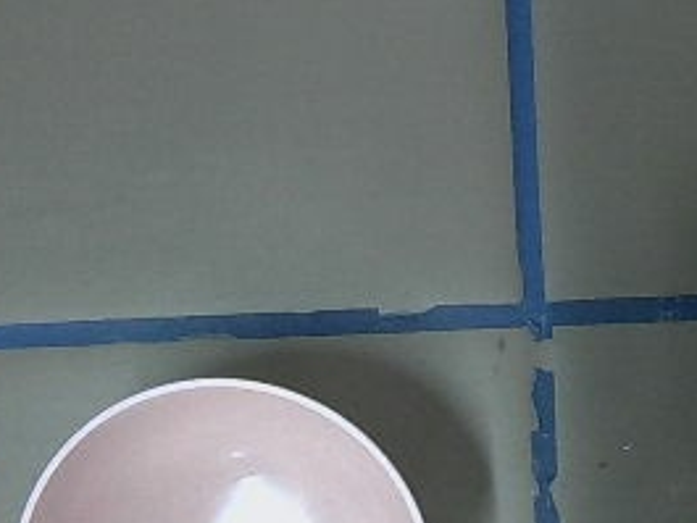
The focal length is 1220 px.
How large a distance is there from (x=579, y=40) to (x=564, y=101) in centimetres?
2.4

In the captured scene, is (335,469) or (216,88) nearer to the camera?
(335,469)

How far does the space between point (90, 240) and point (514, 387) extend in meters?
0.18

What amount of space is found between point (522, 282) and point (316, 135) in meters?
0.10

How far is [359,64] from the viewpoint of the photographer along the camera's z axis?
1.620 feet

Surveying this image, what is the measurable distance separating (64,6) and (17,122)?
50mm

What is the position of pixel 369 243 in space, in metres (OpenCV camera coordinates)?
(0.009, -0.007, 0.491)

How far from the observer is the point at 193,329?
19.74 inches

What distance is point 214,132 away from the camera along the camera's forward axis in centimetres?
50.2

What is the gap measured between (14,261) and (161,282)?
0.06 metres

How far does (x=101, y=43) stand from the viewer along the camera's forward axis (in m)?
0.51

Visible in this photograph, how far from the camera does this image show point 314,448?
462 millimetres

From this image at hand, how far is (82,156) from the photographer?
51.0 centimetres

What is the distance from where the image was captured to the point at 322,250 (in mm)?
494

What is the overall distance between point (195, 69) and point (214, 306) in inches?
3.71

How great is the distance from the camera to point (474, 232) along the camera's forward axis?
19.10 inches

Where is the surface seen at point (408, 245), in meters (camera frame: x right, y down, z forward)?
(0.024, -0.006, 0.489)

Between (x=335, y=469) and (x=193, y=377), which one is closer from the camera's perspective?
(x=335, y=469)

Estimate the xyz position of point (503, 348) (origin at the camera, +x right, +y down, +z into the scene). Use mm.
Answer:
(62, 34, 482)

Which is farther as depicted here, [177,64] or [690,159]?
[177,64]

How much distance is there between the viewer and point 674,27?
1.560 feet
